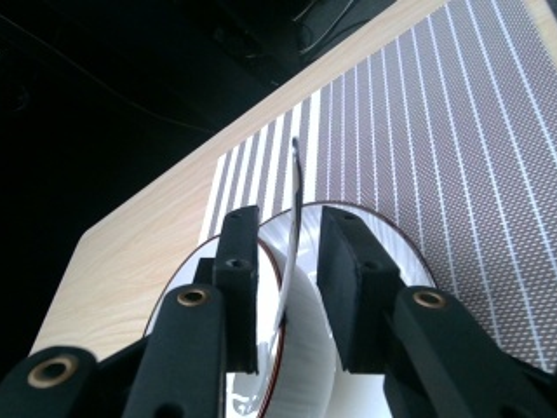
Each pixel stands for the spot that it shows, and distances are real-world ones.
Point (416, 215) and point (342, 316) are 145mm apart.
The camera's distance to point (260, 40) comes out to 1680mm.
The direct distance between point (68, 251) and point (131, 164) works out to 449mm.
